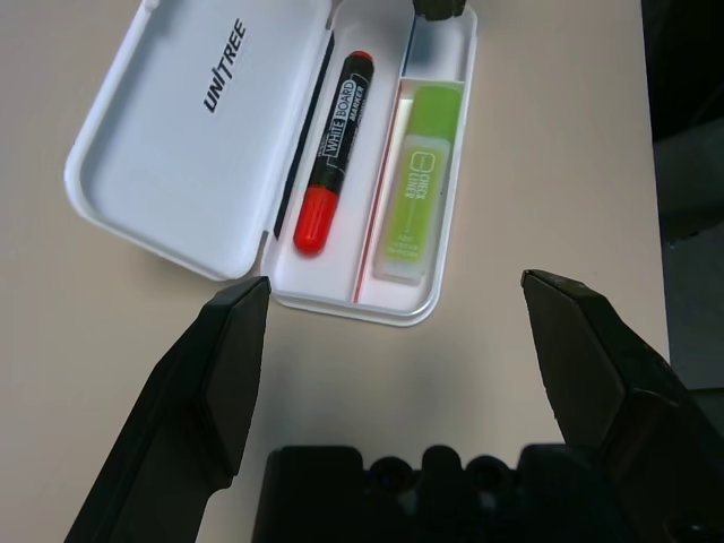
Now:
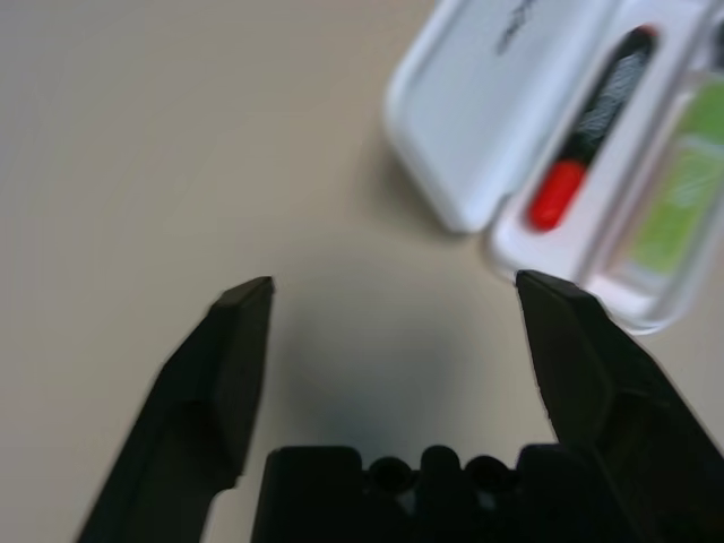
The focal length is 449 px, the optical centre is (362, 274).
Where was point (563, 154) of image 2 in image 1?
[310, 180]
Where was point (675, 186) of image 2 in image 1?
[411, 181]
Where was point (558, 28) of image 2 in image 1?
[269, 73]
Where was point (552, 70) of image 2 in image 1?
[280, 109]
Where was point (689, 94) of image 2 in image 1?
[409, 99]
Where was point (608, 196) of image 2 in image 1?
[361, 206]
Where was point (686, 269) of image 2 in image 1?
[440, 251]
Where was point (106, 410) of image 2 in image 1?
out of view
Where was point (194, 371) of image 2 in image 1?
on the gripper
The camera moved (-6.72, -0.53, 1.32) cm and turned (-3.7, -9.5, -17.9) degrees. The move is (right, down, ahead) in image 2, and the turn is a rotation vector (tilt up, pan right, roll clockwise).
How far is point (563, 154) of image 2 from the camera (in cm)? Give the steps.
Match in image 1: (310, 180)
Lens distortion: small
Without the rotation = (310, 180) rotated by (3.7, 9.5, 17.9) degrees = (420, 150)
Disparity in x = 420 - 563 = -143 px
Pixels from centre = 420 - 362 = 58 px
Depth = (focal length · move right - pixels from centre · move ahead) / disparity = (449 · (-6.72) - 58 · 1.32) / (-143) = (-3017.28 - 76.56) / (-143) = -3093.84 / (-143) = 21.6 cm
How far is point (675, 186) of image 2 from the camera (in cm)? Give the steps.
Match in image 1: (411, 181)
Lens distortion: small
Without the rotation = (411, 181) rotated by (3.7, 9.5, 17.9) degrees = (521, 179)
Disparity in x = 521 - 675 = -154 px
Pixels from centre = 521 - 362 = 159 px
Depth = (focal length · move right - pixels from centre · move ahead) / disparity = (449 · (-6.72) - 159 · 1.32) / (-154) = (-3017.28 - 209.88) / (-154) = -3227.16 / (-154) = 21.0 cm
